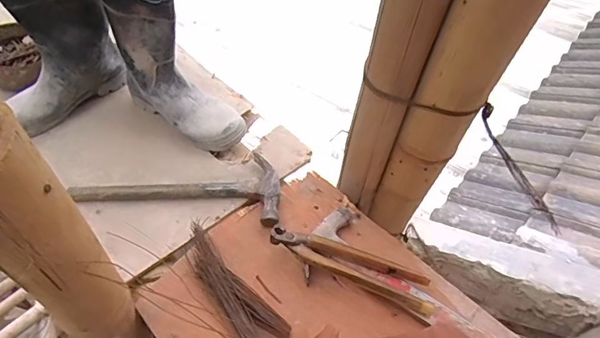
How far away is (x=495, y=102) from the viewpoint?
2347 millimetres

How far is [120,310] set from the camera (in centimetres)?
55.7

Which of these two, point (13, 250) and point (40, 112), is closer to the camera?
point (13, 250)

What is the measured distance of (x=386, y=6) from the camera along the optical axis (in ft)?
1.708

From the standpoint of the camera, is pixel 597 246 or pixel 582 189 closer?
pixel 597 246

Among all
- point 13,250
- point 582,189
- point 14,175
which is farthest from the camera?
point 582,189

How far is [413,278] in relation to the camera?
598 millimetres

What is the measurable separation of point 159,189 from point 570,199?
145.3cm

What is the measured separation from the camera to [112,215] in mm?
690

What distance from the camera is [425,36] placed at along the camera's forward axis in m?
0.525

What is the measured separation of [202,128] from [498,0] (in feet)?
1.582

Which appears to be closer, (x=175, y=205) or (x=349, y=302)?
(x=349, y=302)

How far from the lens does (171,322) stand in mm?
585

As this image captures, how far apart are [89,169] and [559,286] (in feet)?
3.976

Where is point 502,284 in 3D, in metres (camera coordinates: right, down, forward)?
(0.606, 0.346, 1.376)

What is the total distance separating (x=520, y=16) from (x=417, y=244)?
3.973ft

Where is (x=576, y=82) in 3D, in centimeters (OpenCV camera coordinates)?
(126.6, -39.3, 210.0)

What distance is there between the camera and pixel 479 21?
451 millimetres

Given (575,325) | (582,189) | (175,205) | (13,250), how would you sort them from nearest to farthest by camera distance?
(13,250), (175,205), (575,325), (582,189)

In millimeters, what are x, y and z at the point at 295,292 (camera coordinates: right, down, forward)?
(-6, 165, 615)

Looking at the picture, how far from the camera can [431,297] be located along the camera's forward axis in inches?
23.35

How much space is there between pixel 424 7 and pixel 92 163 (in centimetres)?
57.9

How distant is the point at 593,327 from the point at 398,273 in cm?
88.7
